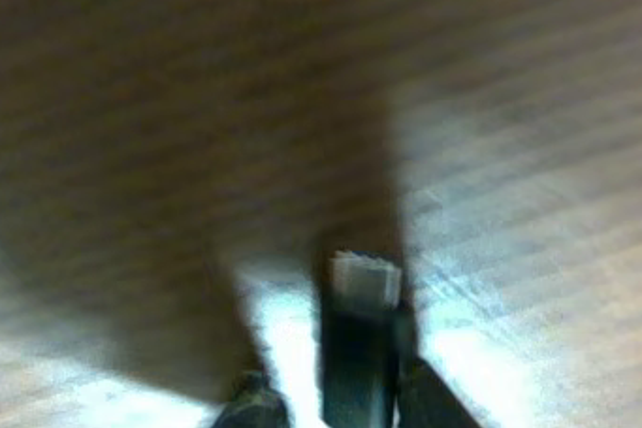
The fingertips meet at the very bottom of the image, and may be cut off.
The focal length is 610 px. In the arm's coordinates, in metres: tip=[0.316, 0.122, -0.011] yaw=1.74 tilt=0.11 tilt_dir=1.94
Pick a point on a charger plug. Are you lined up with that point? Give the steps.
Charger plug: pixel (362, 327)
Going straight down, the gripper lands at: (315, 419)
Gap right in the picture ≈ 0.005 m
Gap up in the picture ≈ 0.019 m
Picture right, in the arm's axes = (cos(yaw), sin(yaw)) = (cos(1.74), sin(1.74)) = (-0.168, 0.986)
Picture up, in the arm's axes = (-sin(yaw), cos(yaw)) = (-0.986, -0.168)
Move = gap right × picture right + gap up × picture up = 0.005 × (-0.168, 0.986) + 0.019 × (-0.986, -0.168) = (-0.020, 0.002) m
Goal = tip + move = (0.316, 0.122) + (-0.020, 0.002) = (0.296, 0.124) m
Distance to move = √((-0.020)² + 0.002²) = 0.02010 m
Lined up (within 0.02 m)? 0.02010 ≥ 0.02, so no
